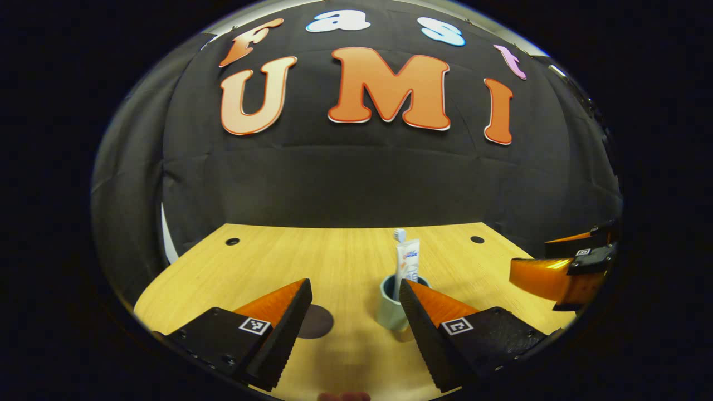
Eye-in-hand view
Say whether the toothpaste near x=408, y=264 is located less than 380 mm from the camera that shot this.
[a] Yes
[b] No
a

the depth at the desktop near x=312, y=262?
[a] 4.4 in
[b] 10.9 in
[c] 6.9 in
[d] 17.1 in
d

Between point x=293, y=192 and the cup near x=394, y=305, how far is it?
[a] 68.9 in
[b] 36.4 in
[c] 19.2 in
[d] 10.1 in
c

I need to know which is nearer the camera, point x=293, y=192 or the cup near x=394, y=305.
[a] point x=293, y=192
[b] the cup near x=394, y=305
b

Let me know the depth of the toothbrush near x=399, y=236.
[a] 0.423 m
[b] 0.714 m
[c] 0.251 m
c

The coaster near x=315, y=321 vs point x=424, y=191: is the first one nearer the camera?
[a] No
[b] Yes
b

